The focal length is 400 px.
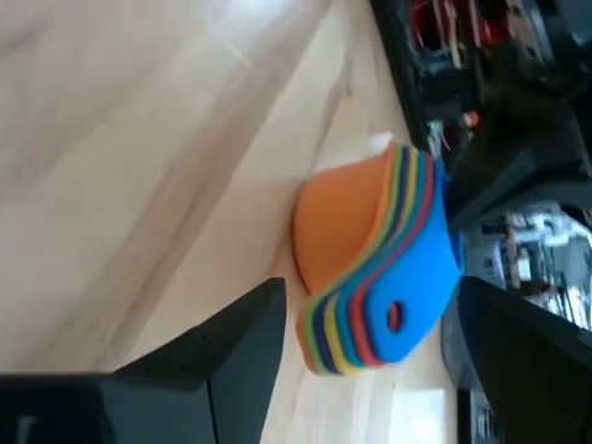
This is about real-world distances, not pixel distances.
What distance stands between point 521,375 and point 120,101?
10.3 cm

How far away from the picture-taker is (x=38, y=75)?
0.08 m

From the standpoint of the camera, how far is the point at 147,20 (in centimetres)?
10.2

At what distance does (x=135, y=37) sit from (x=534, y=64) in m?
0.17

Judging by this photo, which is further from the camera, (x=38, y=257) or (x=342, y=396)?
(x=342, y=396)

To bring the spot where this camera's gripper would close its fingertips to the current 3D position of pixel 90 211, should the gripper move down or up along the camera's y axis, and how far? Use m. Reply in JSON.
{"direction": "up", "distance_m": 0.021}

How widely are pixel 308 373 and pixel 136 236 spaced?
10.2 cm

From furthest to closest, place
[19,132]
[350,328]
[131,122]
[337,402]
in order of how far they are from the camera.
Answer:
[337,402], [350,328], [131,122], [19,132]

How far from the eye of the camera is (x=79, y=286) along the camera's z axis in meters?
0.08

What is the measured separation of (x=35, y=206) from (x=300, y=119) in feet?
0.38

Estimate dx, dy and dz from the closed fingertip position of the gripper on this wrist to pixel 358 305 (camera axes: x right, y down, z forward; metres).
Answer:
(-0.002, 0.006, 0.011)

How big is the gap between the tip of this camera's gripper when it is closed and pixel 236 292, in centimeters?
4.4

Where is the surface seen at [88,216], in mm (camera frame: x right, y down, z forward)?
(-43, -1, 86)

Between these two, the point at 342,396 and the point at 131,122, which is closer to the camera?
the point at 131,122

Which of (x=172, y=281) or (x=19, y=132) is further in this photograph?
(x=172, y=281)

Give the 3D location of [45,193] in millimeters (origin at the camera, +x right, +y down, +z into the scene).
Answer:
(-47, -5, 79)

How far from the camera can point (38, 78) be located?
0.08m

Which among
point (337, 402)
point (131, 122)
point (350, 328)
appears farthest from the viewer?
point (337, 402)

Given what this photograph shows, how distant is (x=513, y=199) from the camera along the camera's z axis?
17.9cm

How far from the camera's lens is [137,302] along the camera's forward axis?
96 mm

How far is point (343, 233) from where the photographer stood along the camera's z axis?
15.0 centimetres

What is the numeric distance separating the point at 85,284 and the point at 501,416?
0.301 ft

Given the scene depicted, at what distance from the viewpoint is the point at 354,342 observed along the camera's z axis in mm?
119

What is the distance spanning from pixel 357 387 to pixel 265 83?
16.0cm

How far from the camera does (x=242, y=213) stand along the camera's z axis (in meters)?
0.13

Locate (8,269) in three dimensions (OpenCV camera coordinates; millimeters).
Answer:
(-50, 8, 73)

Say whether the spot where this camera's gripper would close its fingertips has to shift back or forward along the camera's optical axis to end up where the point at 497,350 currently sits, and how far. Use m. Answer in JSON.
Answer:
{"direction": "back", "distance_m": 0.027}
